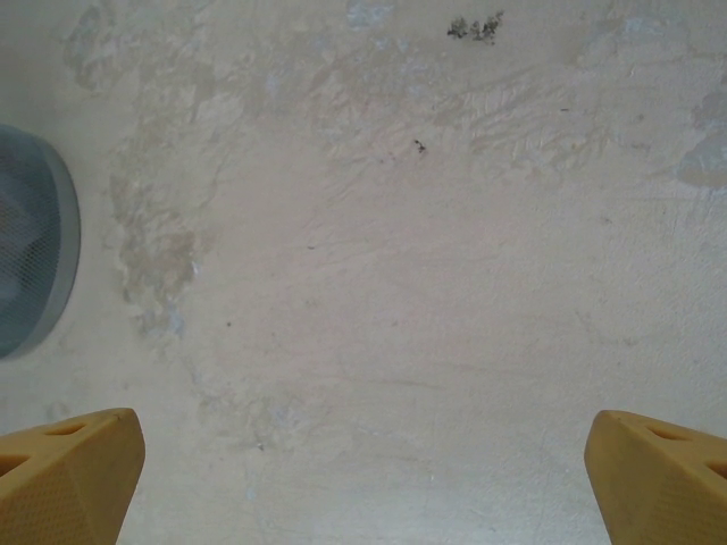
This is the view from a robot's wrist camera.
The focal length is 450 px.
The spot at x=491, y=471 is less than 20 cm from camera, true? Return a boolean.
Answer: False
What distance is the spot at x=633, y=219 from the camera at? Report lengths in centimeters.
Answer: 22.4 cm
So how far away from us is the spot at x=650, y=149 in this picture? Report lengths in centimeters.
Answer: 22.3 cm
Taking depth into account, what's the distance between the spot at x=573, y=362 and the spot at x=491, y=471? Report lengths in centimeters.
Answer: 7.4 cm
Which is the closer of the two, the spot at x=703, y=451 or the spot at x=402, y=307?
Answer: The spot at x=703, y=451
